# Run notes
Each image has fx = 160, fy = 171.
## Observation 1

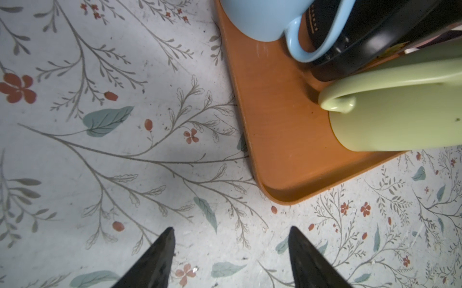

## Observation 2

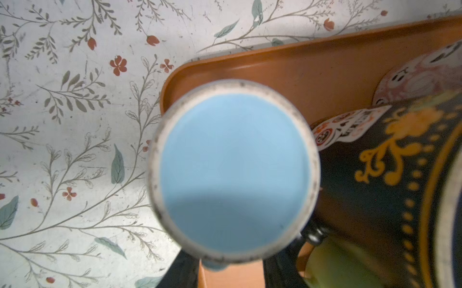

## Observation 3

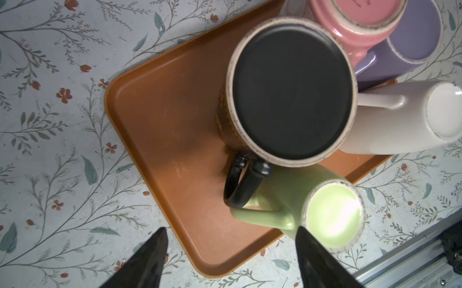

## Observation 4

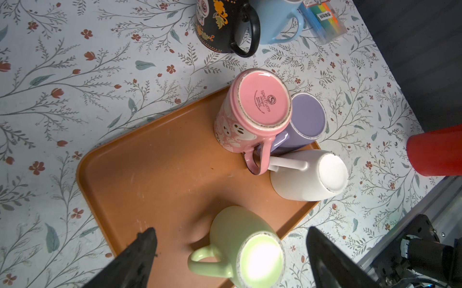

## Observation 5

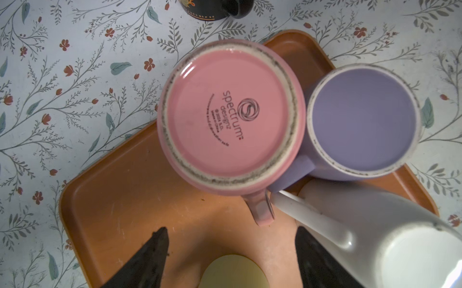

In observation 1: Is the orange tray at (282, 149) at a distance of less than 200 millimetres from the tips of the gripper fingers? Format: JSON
{"result": true}

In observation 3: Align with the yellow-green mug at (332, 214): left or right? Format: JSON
{"result": "right"}

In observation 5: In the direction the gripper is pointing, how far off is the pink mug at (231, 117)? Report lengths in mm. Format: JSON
{"result_mm": 28}

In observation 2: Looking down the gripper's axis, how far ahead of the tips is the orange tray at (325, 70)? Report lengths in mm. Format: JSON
{"result_mm": 110}

